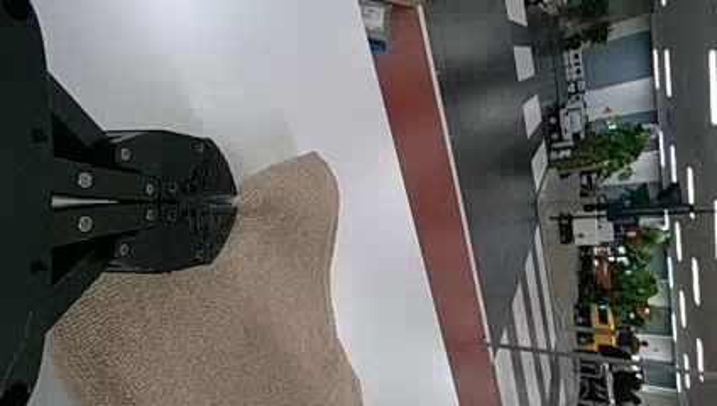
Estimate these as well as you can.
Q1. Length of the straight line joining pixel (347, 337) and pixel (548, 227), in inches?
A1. 279.8 inches.

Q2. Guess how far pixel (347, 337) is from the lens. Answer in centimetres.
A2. 36.0 centimetres.

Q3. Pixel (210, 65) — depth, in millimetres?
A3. 264 millimetres.

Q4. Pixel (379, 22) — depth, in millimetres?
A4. 1867 millimetres.

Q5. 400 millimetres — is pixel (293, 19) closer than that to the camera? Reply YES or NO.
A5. YES.

